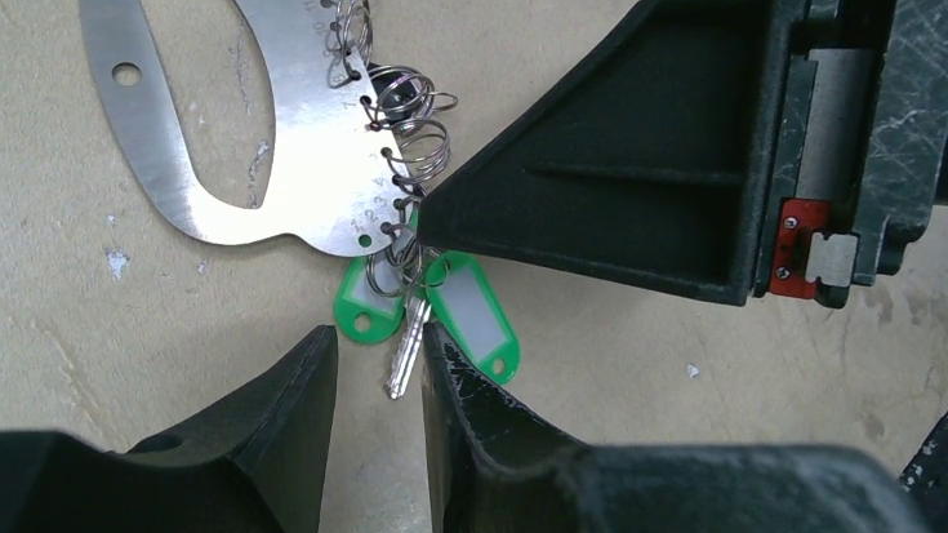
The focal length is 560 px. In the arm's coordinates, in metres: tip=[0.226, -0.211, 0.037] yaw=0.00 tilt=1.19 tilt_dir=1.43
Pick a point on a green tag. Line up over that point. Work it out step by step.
Green tag: pixel (467, 310)
Going straight down, the gripper lands at: (354, 349)
Gap right in the image ≈ 0.037 m
Gap up in the image ≈ 0.014 m
Image right, in the arm's axes = (cos(yaw), sin(yaw)) = (cos(0.00), sin(0.00)) = (1.000, 0.000)
Image up, in the arm's axes = (-sin(yaw), cos(yaw)) = (0.000, 1.000)
Move = gap right × image right + gap up × image up = 0.037 × (1.000, 0.000) + 0.014 × (0.000, 1.000) = (0.037, 0.014) m
New position = tip + move = (0.226, -0.211) + (0.037, 0.014) = (0.263, -0.197) m
Distance to move = √(0.037² + 0.014²) = 0.040 m
Already lined up (within 0.02 m)? 0.040 ≥ 0.02, so no
